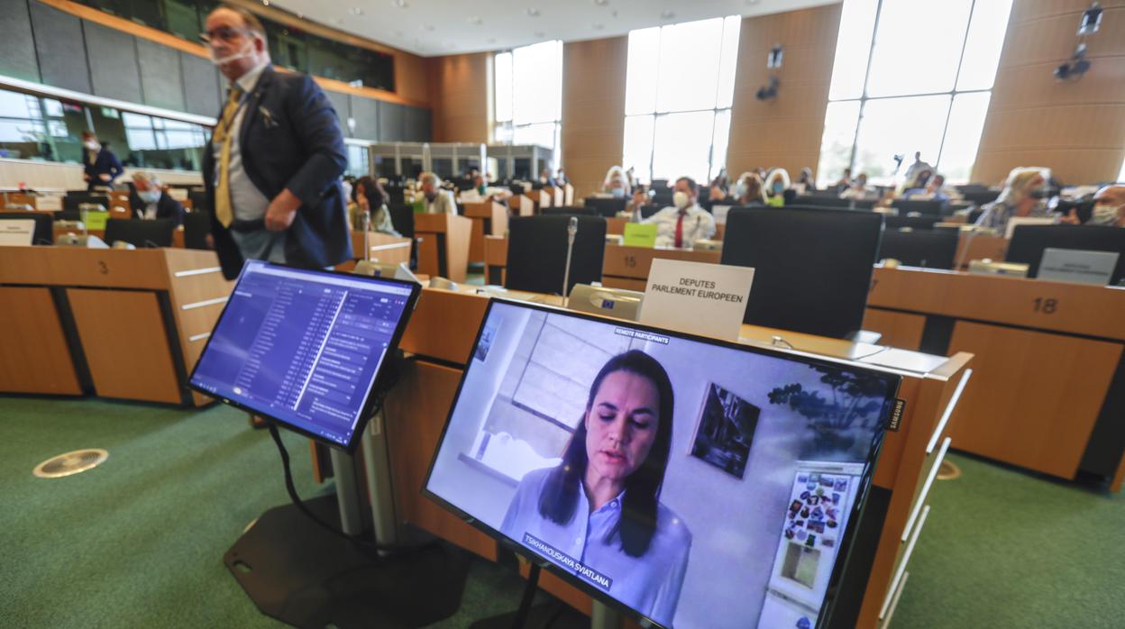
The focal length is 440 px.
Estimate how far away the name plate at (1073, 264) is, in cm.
185.9
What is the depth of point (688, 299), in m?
0.732
